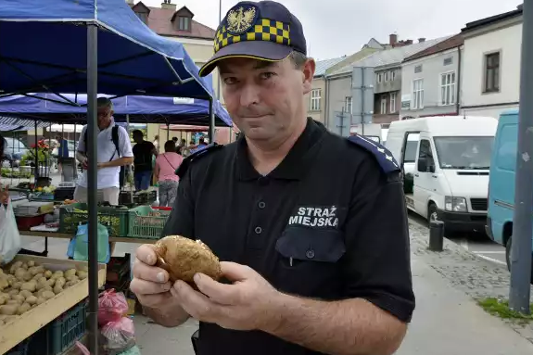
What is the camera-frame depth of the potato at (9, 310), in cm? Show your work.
Opposite edges: (0, 309), (17, 309)
Real size across the line of sight ≈ 12.1 cm
Size in pixels = 17 - 0 = 17 px
Focal length ≈ 480 px
Depth = focal length · real size / size in pixels = 480 · 12.1 / 17 = 341.6 cm
